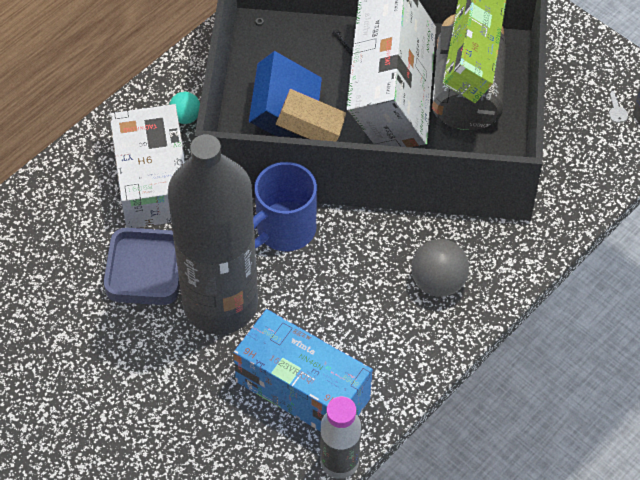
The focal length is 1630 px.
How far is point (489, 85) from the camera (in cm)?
188.2
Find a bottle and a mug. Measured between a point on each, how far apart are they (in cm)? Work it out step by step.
Bottle: pixel (340, 438), depth ≈ 170.4 cm
Mug: pixel (285, 195), depth ≈ 196.0 cm
Offset in the image plane ≈ 26.8 cm
Depth offset = 196.0 - 170.4 = 25.6 cm
Distance = √(offset in the image plane² + depth offset²) = √(26.8² + 25.6²) = 37.1 cm
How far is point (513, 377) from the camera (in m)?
2.587
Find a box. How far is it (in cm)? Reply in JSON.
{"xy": [276, 90], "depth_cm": 197.8}
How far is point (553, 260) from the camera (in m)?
1.934
